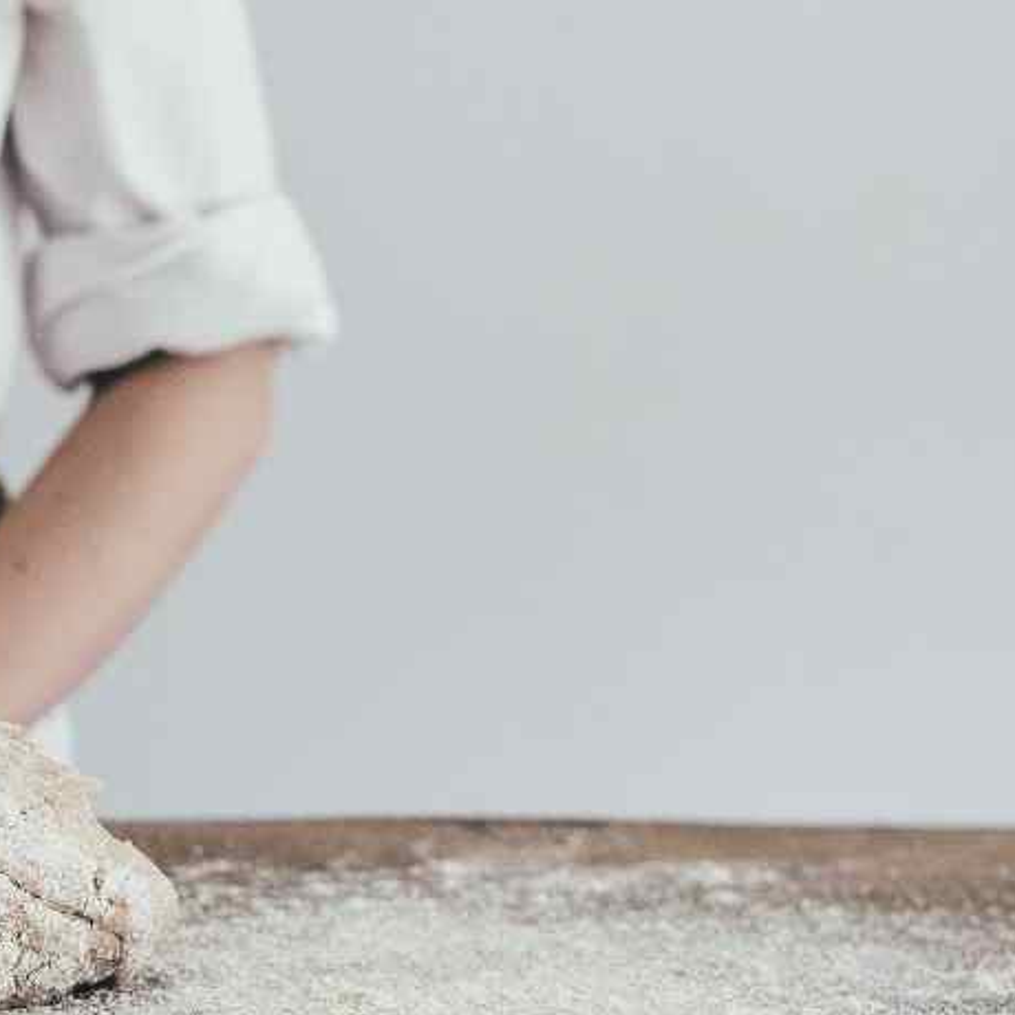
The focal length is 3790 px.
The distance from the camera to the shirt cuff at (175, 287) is 1.67 m.
